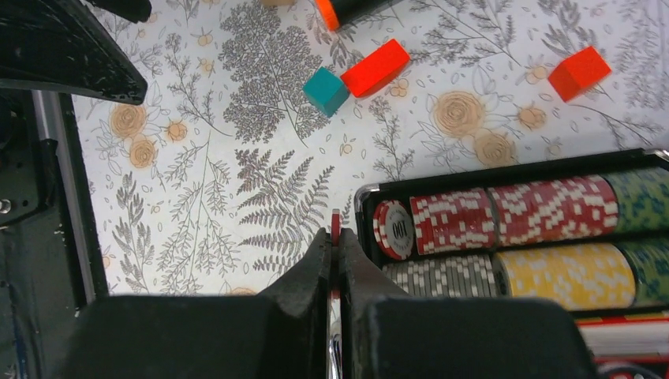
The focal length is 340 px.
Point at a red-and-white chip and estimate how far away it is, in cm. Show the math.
Pixel: (556, 209)
Opposite edges: (498, 216), (616, 203)
Span in pixels = sqrt((616 - 498)^2 + (216 - 203)^2) = 119 px
Physical span ≈ 6.8 cm
Depth = focal length * physical span / span in pixels = 340 * 6.8 / 119 = 19.4 cm
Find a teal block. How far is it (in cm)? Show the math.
Pixel: (326, 91)
Opposite edges: (311, 78), (341, 105)
Span in pixels = sqrt((341 - 311)^2 + (105 - 78)^2) = 40 px
Physical span ≈ 3.2 cm
Depth = focal length * physical span / span in pixels = 340 * 3.2 / 40 = 27.2 cm
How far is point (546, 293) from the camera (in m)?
0.200
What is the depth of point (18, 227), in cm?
32.5
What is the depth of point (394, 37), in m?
0.295
